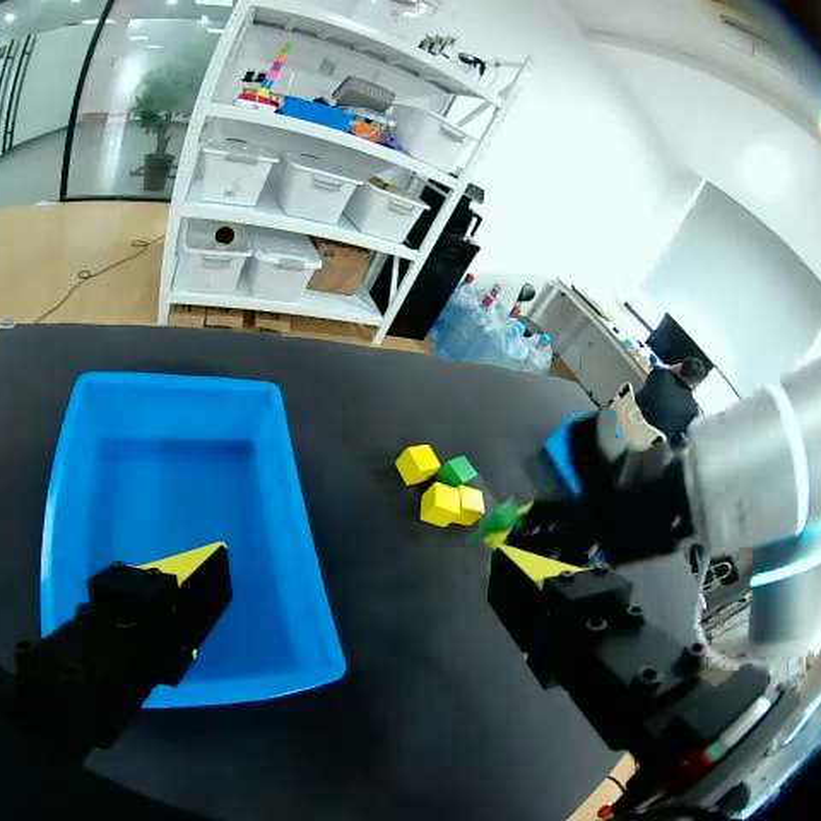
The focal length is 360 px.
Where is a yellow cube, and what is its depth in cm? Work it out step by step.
Location: (416, 462)
Endpoints: (399, 472), (436, 454)
Apparent span = √((436 − 399)² + (472 − 454)²) = 41 px
Real span ≈ 4.4 cm
Distance from the camera = focal length × real span / apparent span = 360 × 4.4 / 41 = 38.6 cm
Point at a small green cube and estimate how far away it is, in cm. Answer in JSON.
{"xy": [457, 471], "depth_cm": 37.8}
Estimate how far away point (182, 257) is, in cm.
126.8
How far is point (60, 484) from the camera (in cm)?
16.6
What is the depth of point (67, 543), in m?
0.166
